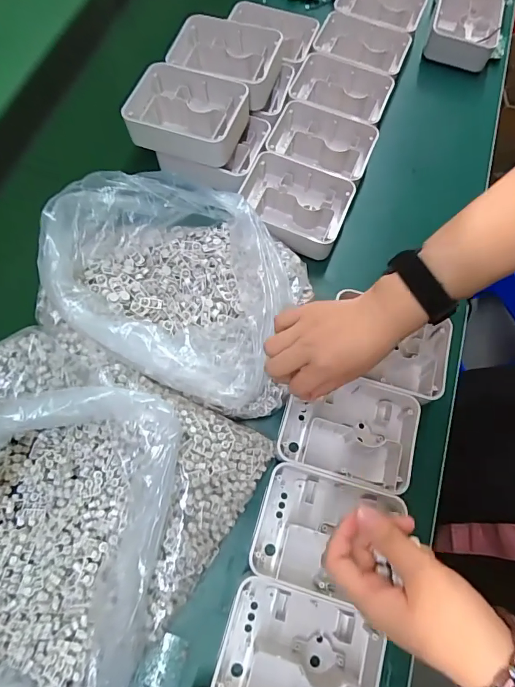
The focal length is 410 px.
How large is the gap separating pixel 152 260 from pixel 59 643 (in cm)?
36.9

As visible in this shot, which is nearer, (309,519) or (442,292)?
(442,292)

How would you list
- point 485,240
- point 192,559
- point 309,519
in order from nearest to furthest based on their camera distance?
point 485,240
point 192,559
point 309,519

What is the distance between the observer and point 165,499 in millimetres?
312

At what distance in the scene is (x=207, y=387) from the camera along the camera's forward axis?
0.38 m

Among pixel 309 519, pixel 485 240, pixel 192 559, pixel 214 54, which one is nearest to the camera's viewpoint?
pixel 485 240

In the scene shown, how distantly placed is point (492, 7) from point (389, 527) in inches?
31.58

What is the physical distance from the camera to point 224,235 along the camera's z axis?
1.583 ft

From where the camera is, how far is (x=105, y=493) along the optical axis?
372 millimetres

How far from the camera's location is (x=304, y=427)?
1.408ft

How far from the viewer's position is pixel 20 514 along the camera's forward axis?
0.38 m

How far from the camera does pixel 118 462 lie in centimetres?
37.5

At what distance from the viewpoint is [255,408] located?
0.42 meters

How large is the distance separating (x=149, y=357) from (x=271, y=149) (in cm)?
31.6

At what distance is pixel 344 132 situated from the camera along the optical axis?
543mm

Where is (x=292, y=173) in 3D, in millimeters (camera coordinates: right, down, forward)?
(44, -214, 516)

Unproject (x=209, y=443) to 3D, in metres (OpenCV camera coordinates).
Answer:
(-0.044, 0.091, 0.375)

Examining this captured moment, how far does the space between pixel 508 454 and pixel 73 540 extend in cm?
39.5

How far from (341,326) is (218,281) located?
6.93 inches

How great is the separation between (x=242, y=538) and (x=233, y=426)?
10.5 centimetres

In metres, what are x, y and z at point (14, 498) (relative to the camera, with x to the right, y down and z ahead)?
(-0.230, 0.146, 0.387)

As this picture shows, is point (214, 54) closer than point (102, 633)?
No
